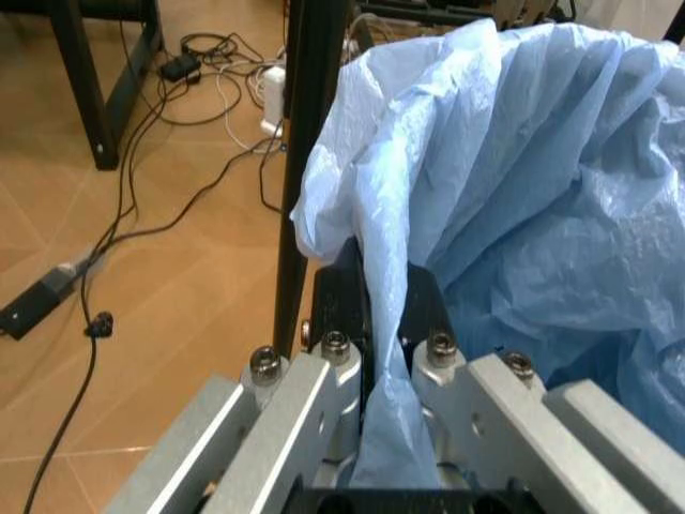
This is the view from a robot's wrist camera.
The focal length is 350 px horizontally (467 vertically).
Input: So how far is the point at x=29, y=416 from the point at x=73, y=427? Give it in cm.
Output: 8.2 centimeters
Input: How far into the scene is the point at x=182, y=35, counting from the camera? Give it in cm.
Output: 165.4 centimeters
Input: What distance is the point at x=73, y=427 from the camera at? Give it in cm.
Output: 62.7 centimeters
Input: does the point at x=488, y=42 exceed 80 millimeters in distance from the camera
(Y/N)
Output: Y
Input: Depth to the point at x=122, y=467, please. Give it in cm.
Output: 60.0 centimeters
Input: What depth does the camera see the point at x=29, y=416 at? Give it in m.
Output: 0.629 meters
